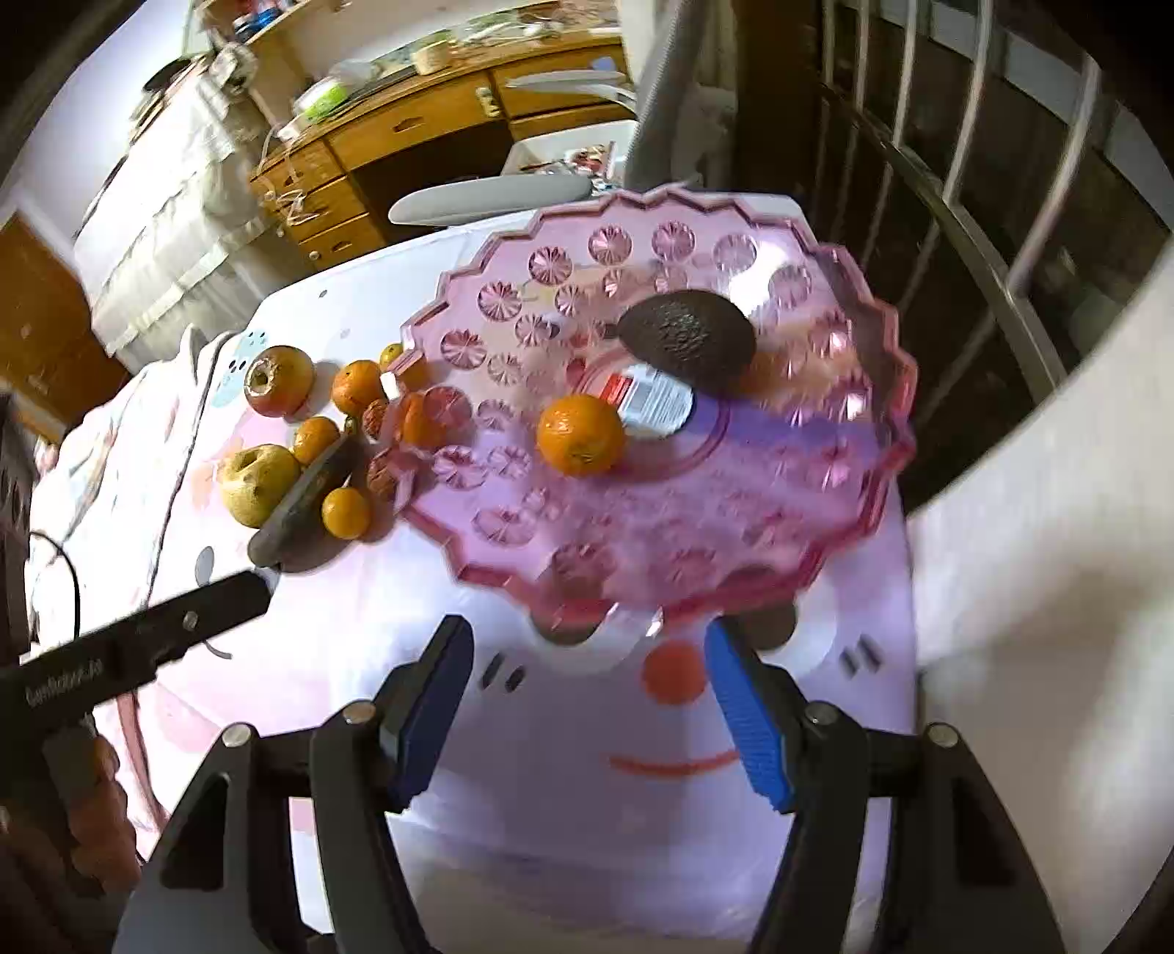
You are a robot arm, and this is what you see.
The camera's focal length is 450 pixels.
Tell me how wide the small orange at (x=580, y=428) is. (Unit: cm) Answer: About 4.4cm, judging by the image.
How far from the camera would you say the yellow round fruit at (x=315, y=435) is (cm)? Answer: Roughly 27.7cm from the viewpoint.
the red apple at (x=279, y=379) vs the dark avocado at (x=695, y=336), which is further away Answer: The red apple, it's more distant.
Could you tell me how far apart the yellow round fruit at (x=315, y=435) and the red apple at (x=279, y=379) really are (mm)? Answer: Roughly 88mm in a straight line.
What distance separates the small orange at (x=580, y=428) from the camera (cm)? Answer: Around 21.3cm.
